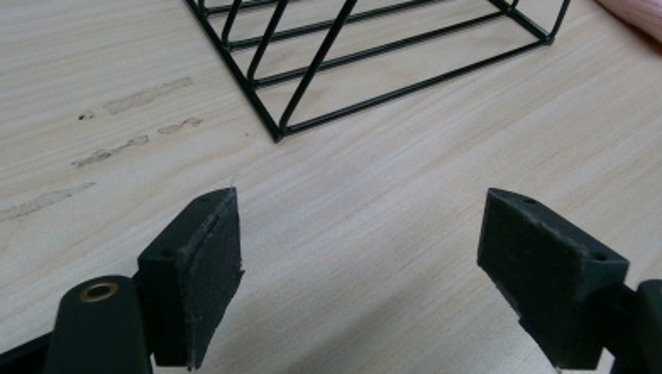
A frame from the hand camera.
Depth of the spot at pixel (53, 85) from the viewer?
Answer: About 16.1 centimetres
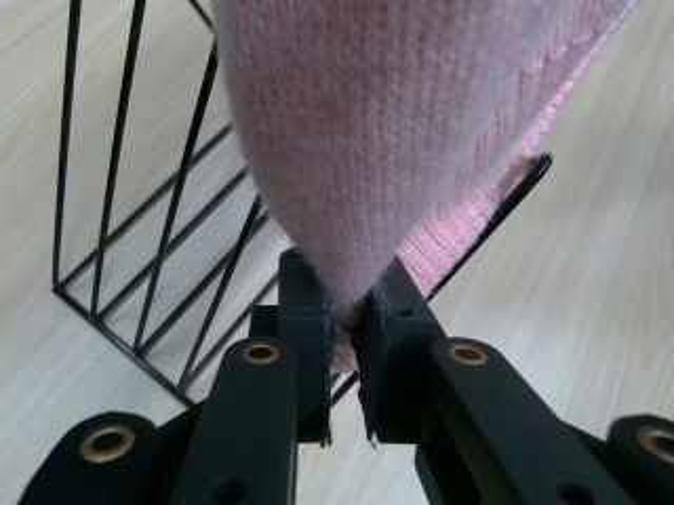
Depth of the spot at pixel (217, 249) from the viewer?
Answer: About 28.0 centimetres
